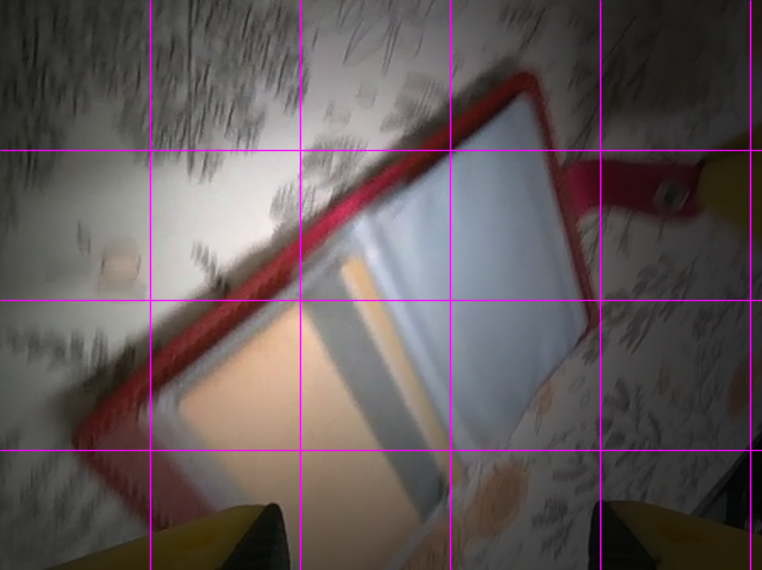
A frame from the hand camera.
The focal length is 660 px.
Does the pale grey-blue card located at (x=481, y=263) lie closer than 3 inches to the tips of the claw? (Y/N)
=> N
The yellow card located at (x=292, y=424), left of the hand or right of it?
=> left
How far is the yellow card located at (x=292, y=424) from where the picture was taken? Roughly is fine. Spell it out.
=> six inches
